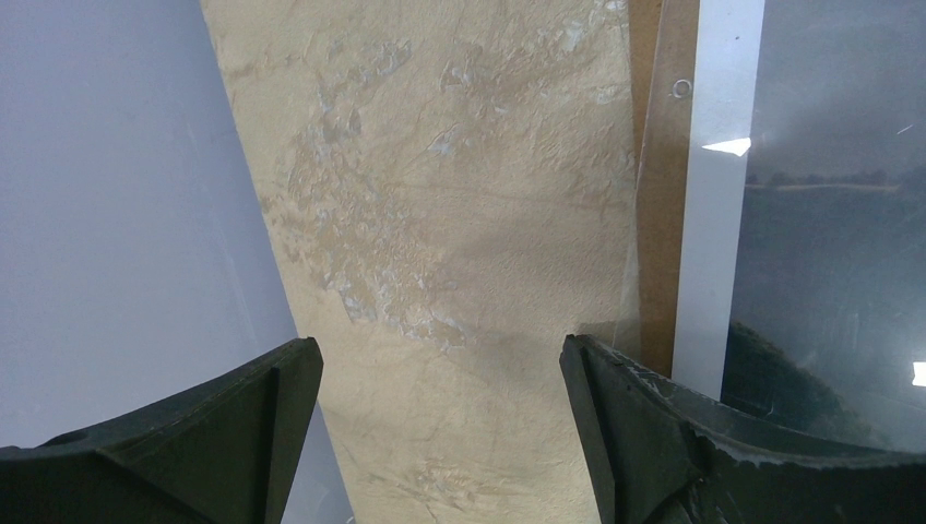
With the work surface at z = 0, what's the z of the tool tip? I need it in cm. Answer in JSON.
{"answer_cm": 2.8}
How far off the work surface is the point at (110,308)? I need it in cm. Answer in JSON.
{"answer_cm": 6.7}
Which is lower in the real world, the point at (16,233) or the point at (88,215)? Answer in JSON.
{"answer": "point at (88,215)"}
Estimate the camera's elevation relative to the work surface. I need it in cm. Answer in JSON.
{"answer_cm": 12.7}
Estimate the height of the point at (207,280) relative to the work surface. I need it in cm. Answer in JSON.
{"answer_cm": 1.8}
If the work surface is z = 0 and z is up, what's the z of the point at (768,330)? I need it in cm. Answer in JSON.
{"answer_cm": 0.0}
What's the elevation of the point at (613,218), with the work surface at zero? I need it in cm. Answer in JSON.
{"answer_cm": 0.0}
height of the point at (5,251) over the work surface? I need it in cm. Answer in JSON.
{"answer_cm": 9.3}
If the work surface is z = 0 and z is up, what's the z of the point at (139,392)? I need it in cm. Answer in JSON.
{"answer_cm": 6.8}
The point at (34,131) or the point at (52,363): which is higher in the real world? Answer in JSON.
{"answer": "point at (52,363)"}
